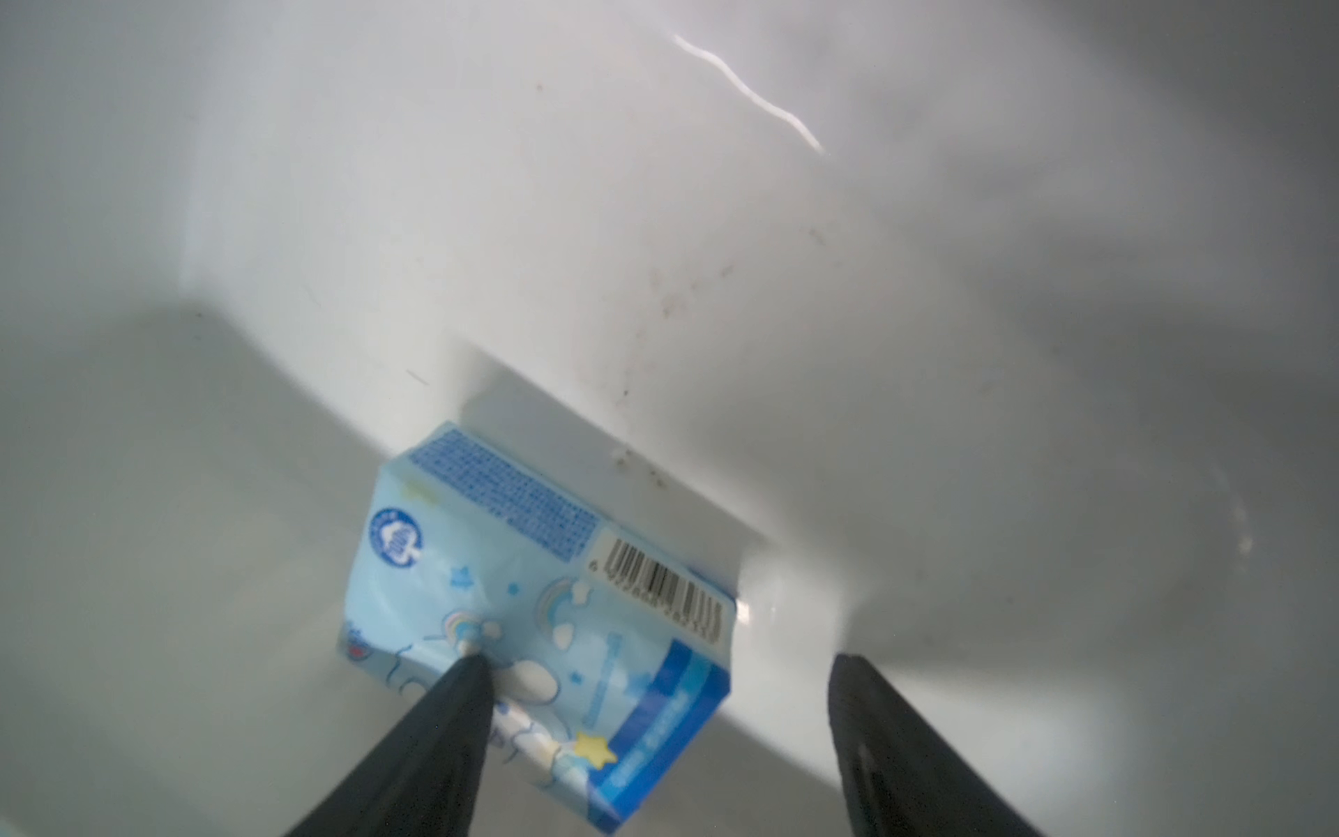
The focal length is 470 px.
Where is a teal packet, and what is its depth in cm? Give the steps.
Location: (495, 570)
Endpoints: (370, 513), (695, 733)
Apparent size = sqrt((695 - 370)**2 + (733 - 513)**2) = 392 px
Actual size ~ 7.0 cm
Depth = focal length * actual size / apparent size = 470 * 7.0 / 392 = 8.4 cm
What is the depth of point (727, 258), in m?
0.084
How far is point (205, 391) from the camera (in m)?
0.117
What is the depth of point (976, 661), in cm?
9.8
